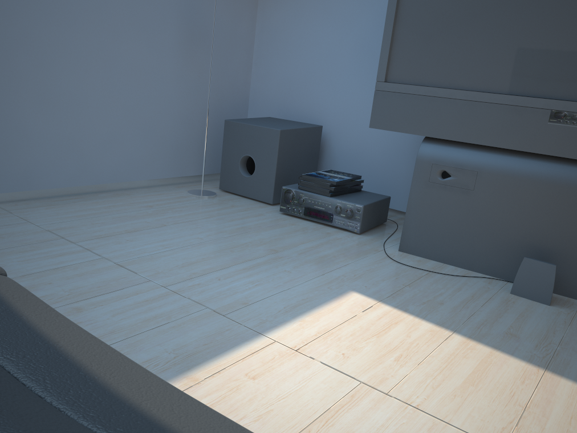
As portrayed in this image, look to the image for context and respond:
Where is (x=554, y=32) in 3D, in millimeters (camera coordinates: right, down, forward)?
(947, -654, 1801)

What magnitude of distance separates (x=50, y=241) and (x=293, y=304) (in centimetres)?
93

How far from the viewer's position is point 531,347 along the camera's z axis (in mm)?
1420

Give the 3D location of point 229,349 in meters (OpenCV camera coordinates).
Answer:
(-0.14, 0.32, 1.23)

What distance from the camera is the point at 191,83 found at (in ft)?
9.48

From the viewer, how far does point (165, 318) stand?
1.34 meters

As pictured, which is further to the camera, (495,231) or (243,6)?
(243,6)

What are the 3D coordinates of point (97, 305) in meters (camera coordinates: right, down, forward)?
(-0.52, 0.24, 1.37)

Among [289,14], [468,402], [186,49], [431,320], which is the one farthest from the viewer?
[289,14]

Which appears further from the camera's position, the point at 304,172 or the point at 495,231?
the point at 304,172

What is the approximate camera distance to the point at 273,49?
3.14m

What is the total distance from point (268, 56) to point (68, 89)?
1.29m

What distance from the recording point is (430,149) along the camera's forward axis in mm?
2071

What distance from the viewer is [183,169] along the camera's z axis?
9.84 feet

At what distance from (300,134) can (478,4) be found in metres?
1.12

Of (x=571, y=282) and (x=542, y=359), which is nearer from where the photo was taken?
(x=542, y=359)

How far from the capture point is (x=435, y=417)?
41.4 inches

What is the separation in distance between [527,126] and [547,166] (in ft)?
0.54

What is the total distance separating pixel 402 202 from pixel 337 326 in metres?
1.48

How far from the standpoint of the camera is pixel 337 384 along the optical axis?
3.71 feet

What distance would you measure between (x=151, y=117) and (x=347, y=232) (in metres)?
1.23

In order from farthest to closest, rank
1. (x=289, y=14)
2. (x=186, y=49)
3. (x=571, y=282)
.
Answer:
1. (x=289, y=14)
2. (x=186, y=49)
3. (x=571, y=282)

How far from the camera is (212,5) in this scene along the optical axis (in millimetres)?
2878
